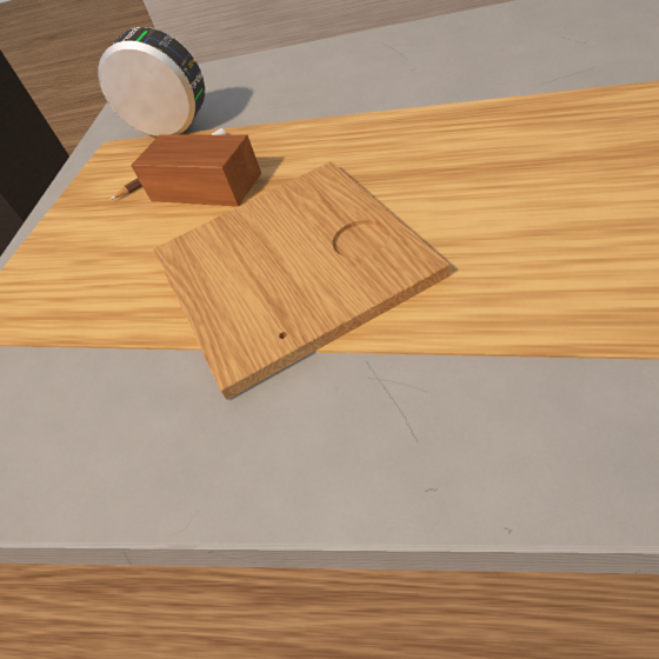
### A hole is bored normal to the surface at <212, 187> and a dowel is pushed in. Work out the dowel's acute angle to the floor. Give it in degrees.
0

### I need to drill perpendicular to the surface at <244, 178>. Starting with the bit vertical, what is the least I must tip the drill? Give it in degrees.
90

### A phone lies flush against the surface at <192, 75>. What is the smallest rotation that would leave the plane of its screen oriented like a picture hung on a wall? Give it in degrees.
5

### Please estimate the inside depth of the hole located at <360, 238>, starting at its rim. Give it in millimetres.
3

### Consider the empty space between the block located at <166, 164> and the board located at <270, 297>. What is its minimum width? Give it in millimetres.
13

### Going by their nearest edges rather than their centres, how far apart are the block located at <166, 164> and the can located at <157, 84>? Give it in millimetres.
53

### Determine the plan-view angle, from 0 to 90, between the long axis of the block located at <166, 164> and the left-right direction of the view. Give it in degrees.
21

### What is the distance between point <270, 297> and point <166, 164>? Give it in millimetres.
154

